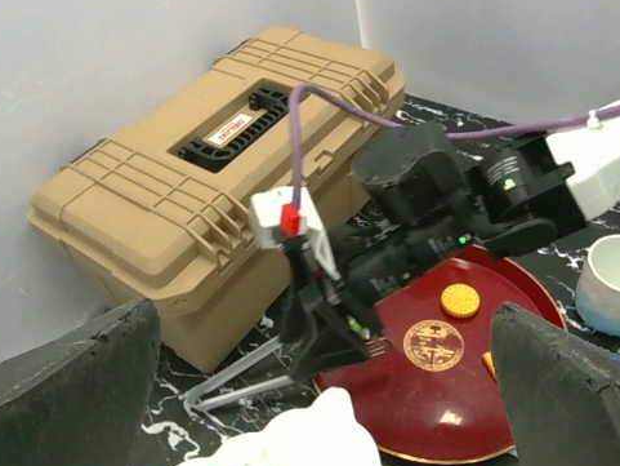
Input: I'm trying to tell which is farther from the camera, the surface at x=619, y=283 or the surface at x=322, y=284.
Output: surface at x=619, y=283
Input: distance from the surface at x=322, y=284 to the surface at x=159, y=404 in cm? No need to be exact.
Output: 33
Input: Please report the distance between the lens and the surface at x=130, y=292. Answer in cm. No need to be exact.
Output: 55
